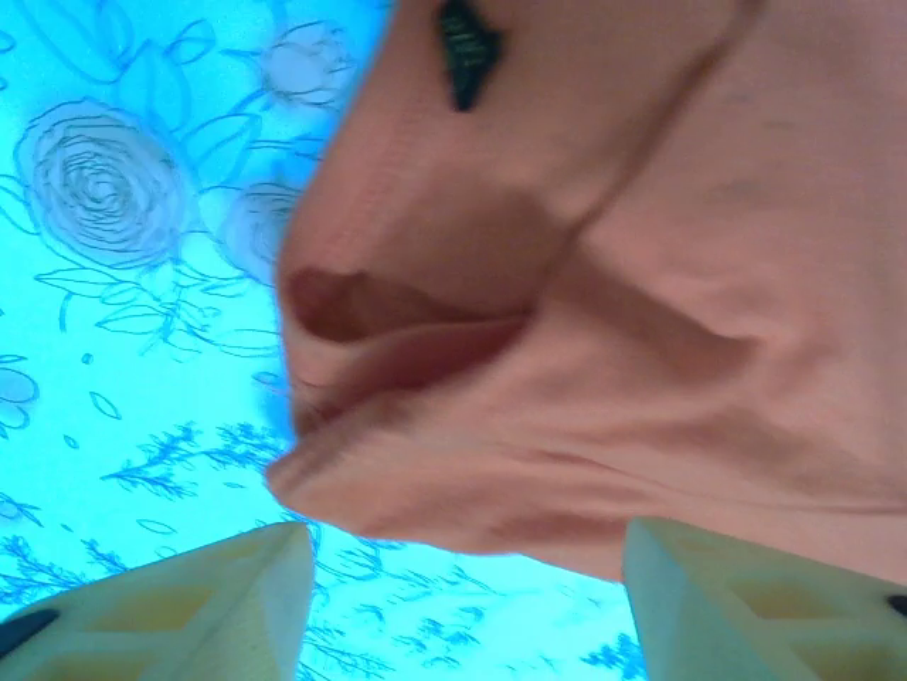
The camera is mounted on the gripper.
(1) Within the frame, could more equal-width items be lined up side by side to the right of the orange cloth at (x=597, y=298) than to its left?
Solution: no
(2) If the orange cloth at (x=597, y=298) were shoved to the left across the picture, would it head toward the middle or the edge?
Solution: the middle
